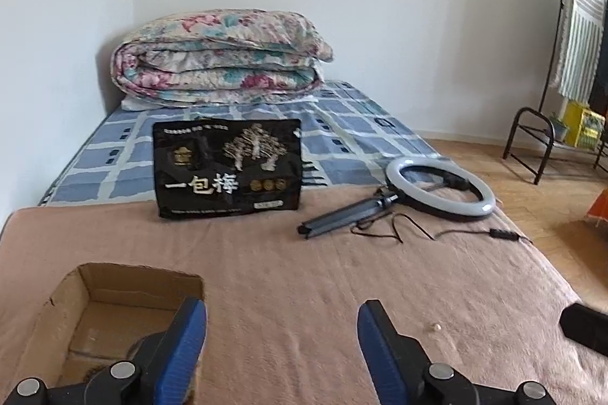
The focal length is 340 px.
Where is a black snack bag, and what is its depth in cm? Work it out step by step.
Pixel: (212, 167)
Opposite edges: (154, 170), (301, 163)
Size in pixels = √((301 - 154)² + (170 - 163)²) = 147 px
Actual size ≈ 23.3 cm
Depth = focal length · actual size / size in pixels = 340 · 23.3 / 147 = 53.9 cm
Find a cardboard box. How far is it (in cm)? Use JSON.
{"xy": [91, 324], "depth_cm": 33.9}
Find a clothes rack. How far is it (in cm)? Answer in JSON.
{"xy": [545, 135], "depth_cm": 148.6}
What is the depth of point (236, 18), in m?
0.943
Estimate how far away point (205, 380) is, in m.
0.311
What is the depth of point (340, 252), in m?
0.489
